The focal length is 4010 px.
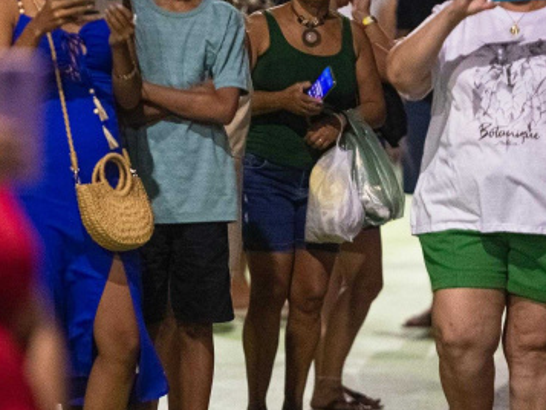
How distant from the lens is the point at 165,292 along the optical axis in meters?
15.1

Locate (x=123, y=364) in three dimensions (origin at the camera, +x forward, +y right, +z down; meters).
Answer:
(13.98, -0.52, 0.56)

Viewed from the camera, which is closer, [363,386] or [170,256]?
[170,256]

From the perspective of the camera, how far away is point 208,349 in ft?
49.6

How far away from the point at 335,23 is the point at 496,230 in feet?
10.7

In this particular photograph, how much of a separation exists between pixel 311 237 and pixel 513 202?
291 centimetres

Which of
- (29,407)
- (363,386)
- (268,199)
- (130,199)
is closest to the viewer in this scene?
(29,407)

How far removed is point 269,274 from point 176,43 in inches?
77.1

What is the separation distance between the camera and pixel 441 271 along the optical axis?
554 inches

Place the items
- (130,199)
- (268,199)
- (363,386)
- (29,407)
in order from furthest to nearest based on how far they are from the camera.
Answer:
1. (363,386)
2. (268,199)
3. (130,199)
4. (29,407)

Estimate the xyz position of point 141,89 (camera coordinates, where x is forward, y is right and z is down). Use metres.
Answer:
(14.41, -0.47, -0.41)

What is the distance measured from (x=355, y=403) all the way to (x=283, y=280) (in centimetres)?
192

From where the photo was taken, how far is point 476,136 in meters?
14.0

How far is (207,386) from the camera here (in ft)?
49.2

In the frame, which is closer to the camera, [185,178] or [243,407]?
[185,178]

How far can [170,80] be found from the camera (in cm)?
1480

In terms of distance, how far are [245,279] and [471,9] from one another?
1070 centimetres

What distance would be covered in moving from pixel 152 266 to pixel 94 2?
1.80m

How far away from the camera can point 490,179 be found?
45.4 feet

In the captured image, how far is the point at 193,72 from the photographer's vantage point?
48.8 ft

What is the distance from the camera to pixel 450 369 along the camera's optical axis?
1403cm

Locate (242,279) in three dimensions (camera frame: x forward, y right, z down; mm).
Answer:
(22400, -171, 414)

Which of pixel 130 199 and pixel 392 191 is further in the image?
pixel 392 191
